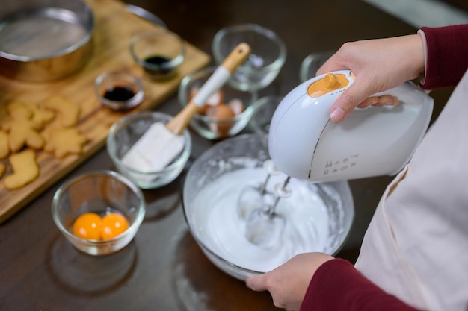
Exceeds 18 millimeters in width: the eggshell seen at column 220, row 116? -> yes
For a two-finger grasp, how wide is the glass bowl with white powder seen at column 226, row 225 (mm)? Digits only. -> 216
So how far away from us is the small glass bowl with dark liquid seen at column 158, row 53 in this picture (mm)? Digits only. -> 1206
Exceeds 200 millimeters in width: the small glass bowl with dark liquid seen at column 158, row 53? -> no
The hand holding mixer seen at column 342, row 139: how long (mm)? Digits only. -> 180
